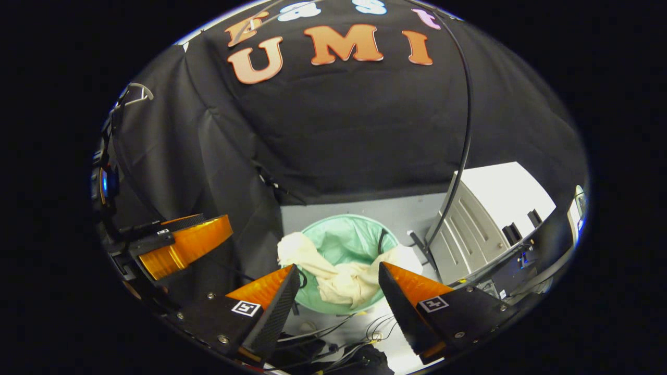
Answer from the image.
1. Let me know the depth of pixel (206, 181). [cm] A rough figure will do. Don't use digits.
sixty-eight centimetres
2. which one closer to camera, pixel (327, 155) or pixel (352, 92)?
pixel (352, 92)
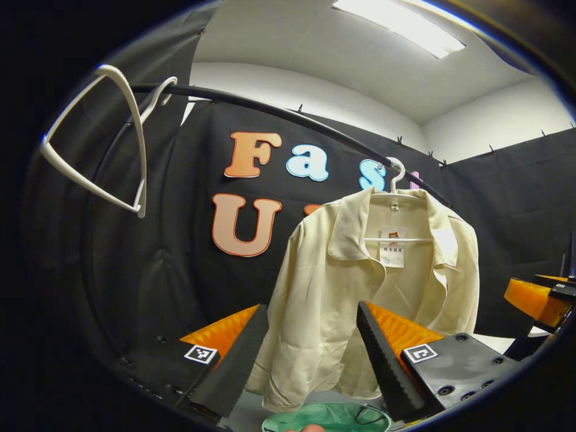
3. Let me know the depth of the shirt at (374, 288). [cm] A rough figure will do. Don't use digits.
thirty-one centimetres
4. which one closer to camera, pixel (386, 237) or the black rail at (288, 117)?
the black rail at (288, 117)
